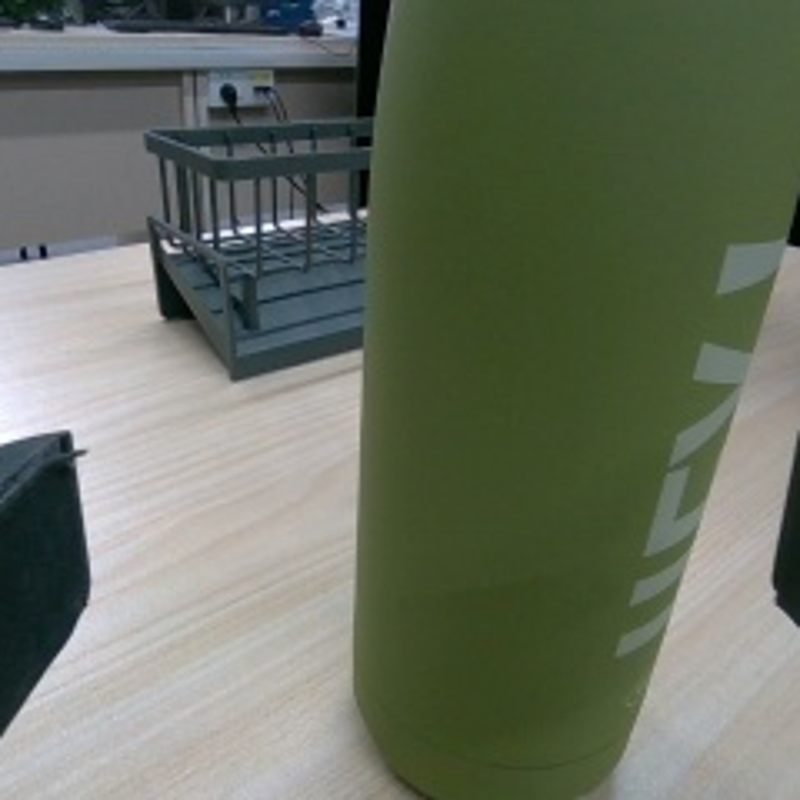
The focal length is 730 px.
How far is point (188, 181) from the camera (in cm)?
35.5
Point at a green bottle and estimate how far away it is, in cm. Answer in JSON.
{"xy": [591, 128], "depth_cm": 9.2}
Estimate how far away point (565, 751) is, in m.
0.147
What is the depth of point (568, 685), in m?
0.136
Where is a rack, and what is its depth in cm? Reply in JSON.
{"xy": [248, 298], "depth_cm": 35.8}
